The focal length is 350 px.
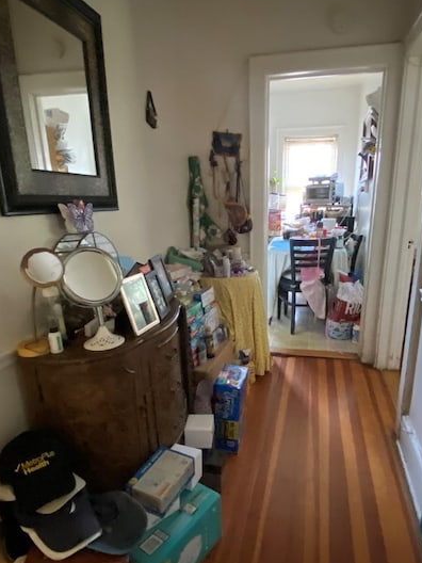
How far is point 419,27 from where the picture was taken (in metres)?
1.92

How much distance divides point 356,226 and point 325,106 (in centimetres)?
196

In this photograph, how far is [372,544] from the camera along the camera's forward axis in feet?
4.17

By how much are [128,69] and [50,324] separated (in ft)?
4.62

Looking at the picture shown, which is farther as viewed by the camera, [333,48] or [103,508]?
[333,48]

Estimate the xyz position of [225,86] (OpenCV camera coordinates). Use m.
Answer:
(0.12, -1.33, 2.58)

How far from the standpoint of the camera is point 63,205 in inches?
55.5

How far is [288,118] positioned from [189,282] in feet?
13.4

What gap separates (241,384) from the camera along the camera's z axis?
6.13 feet

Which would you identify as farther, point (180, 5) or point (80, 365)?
point (180, 5)

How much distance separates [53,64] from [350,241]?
3287 mm

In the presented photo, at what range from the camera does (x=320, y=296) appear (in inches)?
136

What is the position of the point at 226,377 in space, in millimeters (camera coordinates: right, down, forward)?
(94, 547, 1926)

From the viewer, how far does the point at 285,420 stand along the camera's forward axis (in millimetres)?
2066

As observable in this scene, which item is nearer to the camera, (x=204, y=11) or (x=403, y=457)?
(x=403, y=457)

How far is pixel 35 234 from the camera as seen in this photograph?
1.34m

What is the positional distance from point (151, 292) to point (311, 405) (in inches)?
53.6

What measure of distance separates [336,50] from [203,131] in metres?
1.00

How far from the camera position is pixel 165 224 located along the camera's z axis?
236 cm

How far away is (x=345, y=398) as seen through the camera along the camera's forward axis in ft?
7.41

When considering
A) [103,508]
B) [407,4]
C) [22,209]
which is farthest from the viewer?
[407,4]

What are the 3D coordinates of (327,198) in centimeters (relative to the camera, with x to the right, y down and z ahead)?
(166, -112, 498)

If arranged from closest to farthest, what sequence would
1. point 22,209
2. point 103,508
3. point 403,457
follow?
point 103,508 < point 22,209 < point 403,457
